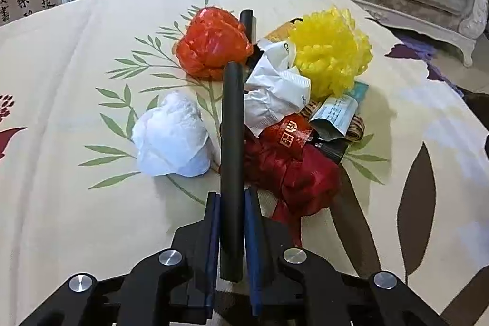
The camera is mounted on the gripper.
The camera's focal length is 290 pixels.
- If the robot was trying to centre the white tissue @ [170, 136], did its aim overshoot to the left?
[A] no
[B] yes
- A
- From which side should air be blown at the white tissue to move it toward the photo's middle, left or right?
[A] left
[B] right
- A
